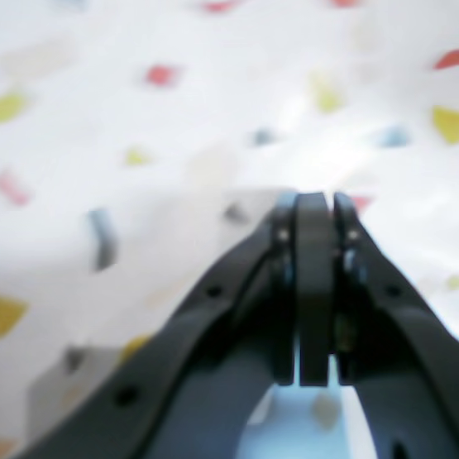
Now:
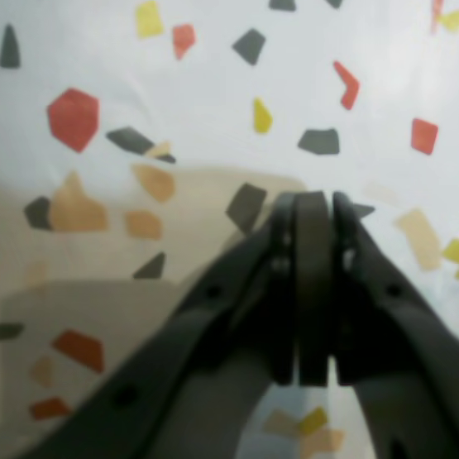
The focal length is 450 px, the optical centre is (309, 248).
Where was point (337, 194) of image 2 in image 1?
moved
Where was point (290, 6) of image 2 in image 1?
out of view
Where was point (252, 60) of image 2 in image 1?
out of view
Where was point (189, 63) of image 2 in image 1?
out of view
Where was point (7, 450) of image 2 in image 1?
out of view
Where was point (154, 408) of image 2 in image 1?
on the gripper
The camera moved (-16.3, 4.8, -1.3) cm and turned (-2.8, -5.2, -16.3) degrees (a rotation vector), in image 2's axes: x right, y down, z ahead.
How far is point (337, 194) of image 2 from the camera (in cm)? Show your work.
In image 1: it moved, so can't triangulate
Depth by eye ≈ 11.4 cm
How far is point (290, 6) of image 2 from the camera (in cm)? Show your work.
In image 1: out of view, so can't triangulate
Depth by eye ≈ 11.0 cm
